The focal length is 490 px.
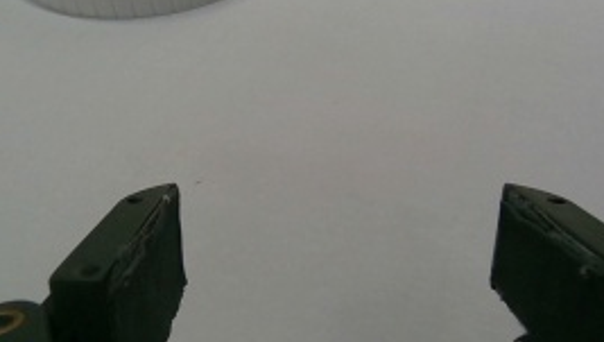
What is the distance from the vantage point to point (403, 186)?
192mm

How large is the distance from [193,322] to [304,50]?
0.14m

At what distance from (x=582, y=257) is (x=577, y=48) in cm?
21.5

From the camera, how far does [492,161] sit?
0.20 metres

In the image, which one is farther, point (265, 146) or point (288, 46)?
point (288, 46)

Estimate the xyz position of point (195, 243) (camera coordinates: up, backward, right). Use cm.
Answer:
(-2.6, -17.4, -3.8)

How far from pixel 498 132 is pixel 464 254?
6.6cm

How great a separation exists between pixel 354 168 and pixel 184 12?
13.7 centimetres

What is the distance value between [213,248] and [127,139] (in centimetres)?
6.7

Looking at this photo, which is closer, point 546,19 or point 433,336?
point 433,336

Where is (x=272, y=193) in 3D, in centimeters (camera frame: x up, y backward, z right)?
(-0.9, -18.8, -1.1)

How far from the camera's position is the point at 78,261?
0.07m

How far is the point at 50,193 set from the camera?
0.19 metres

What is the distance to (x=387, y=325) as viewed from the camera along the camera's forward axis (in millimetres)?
156

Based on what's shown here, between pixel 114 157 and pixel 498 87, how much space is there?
17.4 cm

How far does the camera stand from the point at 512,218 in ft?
0.29

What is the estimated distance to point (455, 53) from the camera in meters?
0.25

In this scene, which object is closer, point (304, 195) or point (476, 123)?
point (304, 195)

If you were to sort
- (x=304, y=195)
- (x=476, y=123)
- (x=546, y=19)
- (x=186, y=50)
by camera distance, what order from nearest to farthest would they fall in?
1. (x=304, y=195)
2. (x=476, y=123)
3. (x=186, y=50)
4. (x=546, y=19)

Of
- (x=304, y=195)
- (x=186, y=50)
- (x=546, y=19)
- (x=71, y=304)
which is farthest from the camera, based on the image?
(x=546, y=19)

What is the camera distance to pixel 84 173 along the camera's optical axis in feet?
0.64

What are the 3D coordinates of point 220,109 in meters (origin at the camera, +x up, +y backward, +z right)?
(0.027, -0.217, -0.036)

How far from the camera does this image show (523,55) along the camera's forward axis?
0.805 ft
